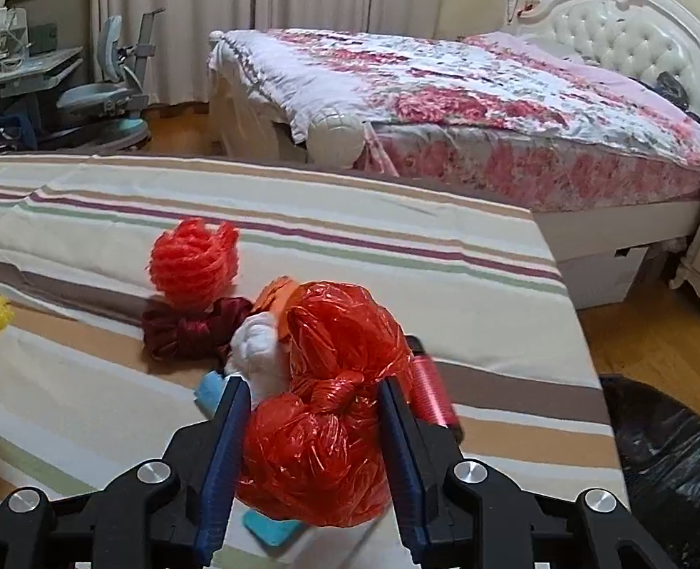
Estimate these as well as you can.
Tell me how far it is between the chair @ <100, 100> and the point at <666, 438>.
[a] 2.423 m
[b] 1.356 m
a

Tell me how far it is between the white wad @ <256, 346> and the red can @ <431, 385>.
[a] 0.769 m
[b] 0.374 m
[c] 0.182 m
[d] 0.089 m
d

Tell me how far it is between the floral bed @ <456, 121> and the dark red cloth @ <185, 331>.
[a] 0.693 m
[b] 1.121 m
[c] 0.429 m
[d] 0.265 m
a

Tell me how far it is between the knotted red plastic bag @ <328, 364> and the point at <403, 221>.
[a] 0.936 m
[b] 0.291 m
[c] 0.522 m
b

Tell me how far it is between the point at <376, 30> and the point at <279, 26>.
[a] 3.143 m
[b] 0.718 m
[c] 6.573 m
[d] 1.502 m
b

Tell me how far it is between the point at <402, 485> and the point at <481, 172>.
[a] 0.835 m
[b] 0.389 m
a

Is the point at <376, 30> at less than 6 m from the camera?
[a] No
[b] Yes
b

Is the gap between the camera and the white wad @ <256, 346> smaller than 0.1 m?
[a] Yes
[b] No
b

